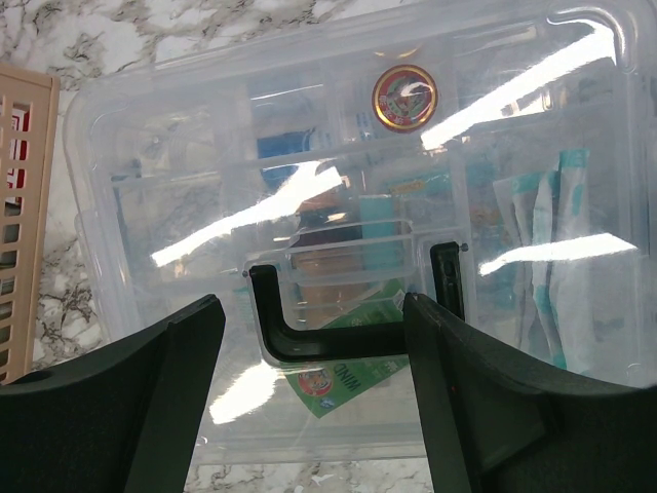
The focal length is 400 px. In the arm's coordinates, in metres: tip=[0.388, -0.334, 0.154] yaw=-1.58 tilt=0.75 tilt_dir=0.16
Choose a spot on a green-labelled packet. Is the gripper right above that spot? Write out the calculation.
Green-labelled packet: at (324, 385)
Where the gripper would land: (315, 298)
Gap right in the image ≈ 0.001 m
Gap up in the image ≈ -0.039 m
Image right, in the arm's axes = (cos(yaw), sin(yaw)) = (cos(-1.58), sin(-1.58)) = (-0.009, -1.000)
Image up, in the arm's axes = (-sin(yaw), cos(yaw)) = (1.000, -0.009)
Move = gap right × image right + gap up × image up = 0.001 × (-0.009, -1.000) + (-0.039) × (1.000, -0.009) = (-0.039, -0.001) m
New position = tip + move = (0.388, -0.334) + (-0.039, -0.001) = (0.349, -0.335) m
Length of the move = √((-0.039)² + (-0.001)²) = 0.039 m
Lined up (within 0.02 m)? 0.039 ≥ 0.02, so no
